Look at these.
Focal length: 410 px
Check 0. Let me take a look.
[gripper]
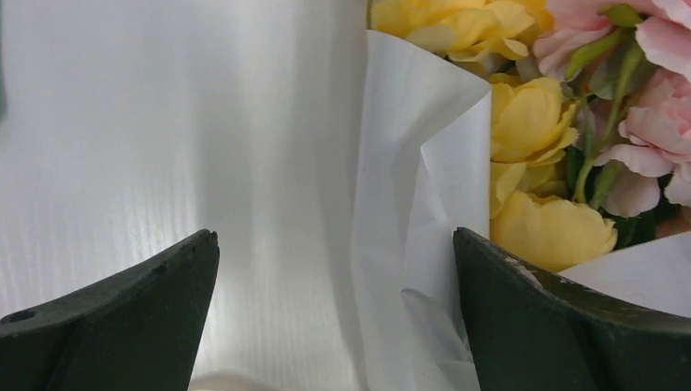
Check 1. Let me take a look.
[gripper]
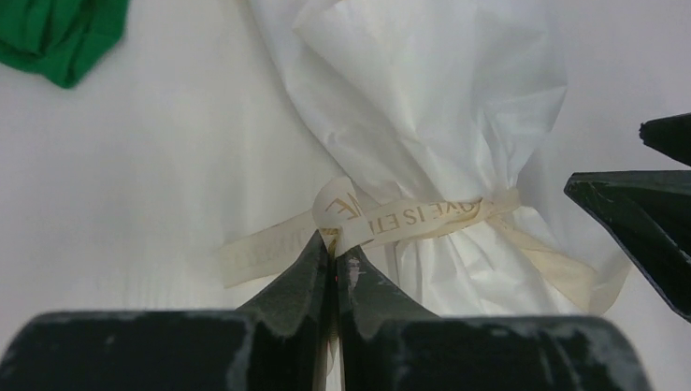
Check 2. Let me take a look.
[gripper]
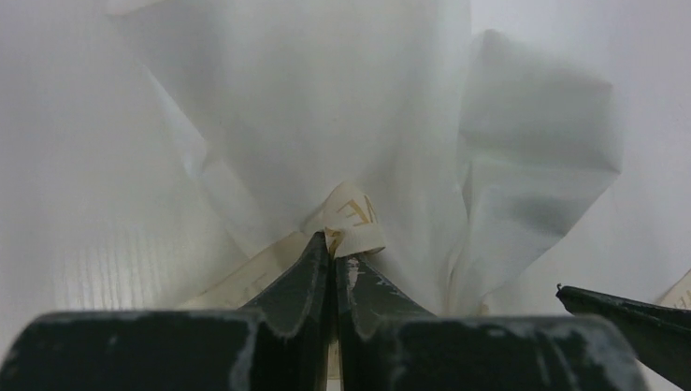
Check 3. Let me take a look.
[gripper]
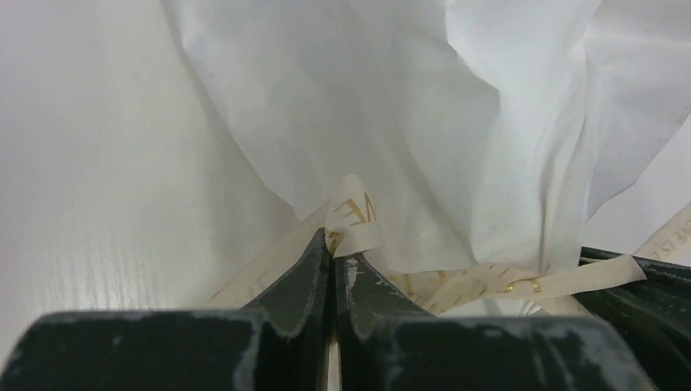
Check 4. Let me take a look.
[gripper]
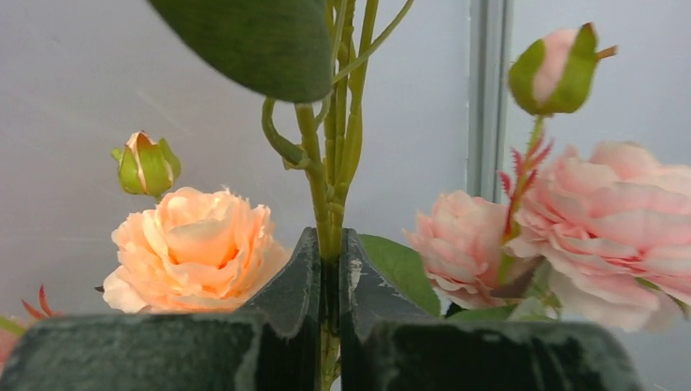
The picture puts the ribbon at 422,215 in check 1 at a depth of 9.4 inches.
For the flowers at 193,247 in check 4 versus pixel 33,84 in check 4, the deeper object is pixel 33,84 in check 4.
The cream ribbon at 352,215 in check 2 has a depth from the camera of 5.3 inches.
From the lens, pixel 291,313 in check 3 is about 3.0 inches away.
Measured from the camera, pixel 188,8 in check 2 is 7.1 inches away.
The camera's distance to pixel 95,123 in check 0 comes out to 6.9 inches.
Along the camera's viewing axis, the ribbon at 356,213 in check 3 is 5.0 inches out.
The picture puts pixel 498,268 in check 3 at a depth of 5.0 inches.
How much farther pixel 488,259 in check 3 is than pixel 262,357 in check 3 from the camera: 3.8 inches.
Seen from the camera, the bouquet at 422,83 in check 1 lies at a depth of 8.4 inches.
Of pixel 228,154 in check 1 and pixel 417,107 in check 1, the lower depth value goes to pixel 417,107 in check 1.
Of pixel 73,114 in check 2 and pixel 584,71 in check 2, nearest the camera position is pixel 73,114 in check 2.
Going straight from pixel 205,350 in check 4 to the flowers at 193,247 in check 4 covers 5.1 inches.
